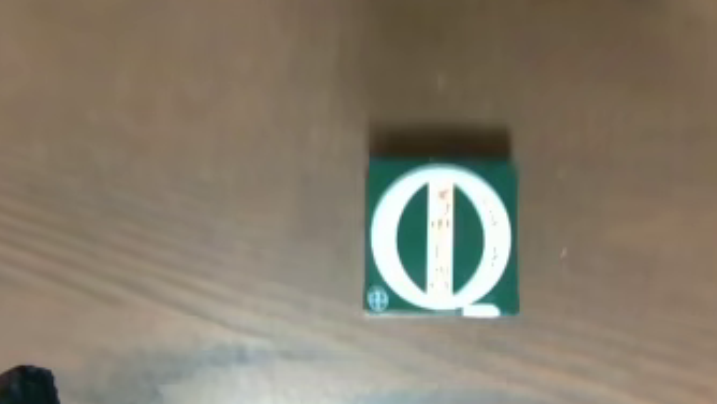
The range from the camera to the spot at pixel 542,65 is 304 millimeters.
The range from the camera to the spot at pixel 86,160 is 312 millimeters.
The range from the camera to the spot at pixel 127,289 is 311 millimeters.
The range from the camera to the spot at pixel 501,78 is 305 millimeters.
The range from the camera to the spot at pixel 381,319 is 306 millimeters.
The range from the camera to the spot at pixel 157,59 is 310 millimeters.
